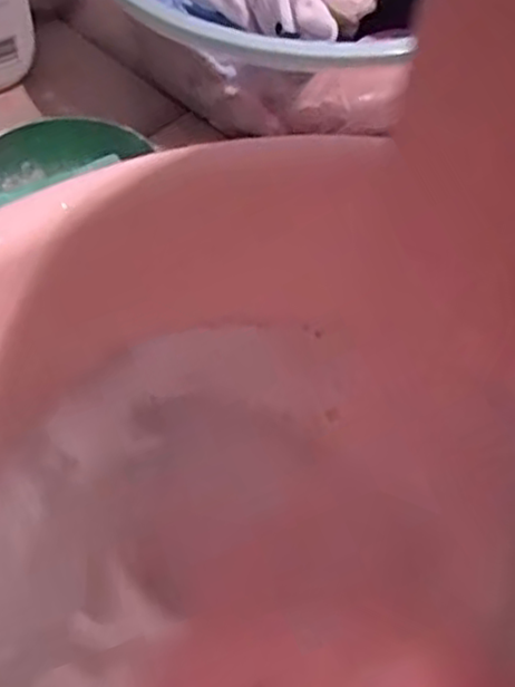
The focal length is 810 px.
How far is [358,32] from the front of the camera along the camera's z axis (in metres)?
0.63

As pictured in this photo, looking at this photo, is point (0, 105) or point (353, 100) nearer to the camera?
point (353, 100)

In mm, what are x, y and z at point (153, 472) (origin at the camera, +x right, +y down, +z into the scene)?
(-53, 65, 420)

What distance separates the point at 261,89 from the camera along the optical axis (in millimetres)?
629

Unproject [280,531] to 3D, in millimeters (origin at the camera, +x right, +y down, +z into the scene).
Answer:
(11, 93, 423)

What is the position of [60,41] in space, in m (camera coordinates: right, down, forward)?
(-0.184, -0.283, 0.729)

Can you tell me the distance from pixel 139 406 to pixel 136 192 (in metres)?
0.11

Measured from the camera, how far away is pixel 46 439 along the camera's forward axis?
419 mm

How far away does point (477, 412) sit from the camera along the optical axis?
468 mm

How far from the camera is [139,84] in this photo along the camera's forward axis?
27.26 inches

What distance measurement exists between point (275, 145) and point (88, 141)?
0.701 ft

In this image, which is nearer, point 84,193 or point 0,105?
point 84,193

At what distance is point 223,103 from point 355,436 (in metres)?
0.32

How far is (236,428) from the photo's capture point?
43.7cm

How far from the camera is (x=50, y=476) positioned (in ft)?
1.35

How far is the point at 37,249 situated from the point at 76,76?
386mm

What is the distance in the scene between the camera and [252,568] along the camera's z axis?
0.41 metres

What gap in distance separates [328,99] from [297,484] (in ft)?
1.00

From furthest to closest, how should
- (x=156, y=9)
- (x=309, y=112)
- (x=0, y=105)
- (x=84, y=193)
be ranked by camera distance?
(x=0, y=105)
(x=309, y=112)
(x=156, y=9)
(x=84, y=193)

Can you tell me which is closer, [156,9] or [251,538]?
[251,538]

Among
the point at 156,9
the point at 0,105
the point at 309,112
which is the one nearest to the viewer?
the point at 156,9

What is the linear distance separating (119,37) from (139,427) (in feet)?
1.46

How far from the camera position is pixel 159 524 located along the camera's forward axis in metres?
0.41
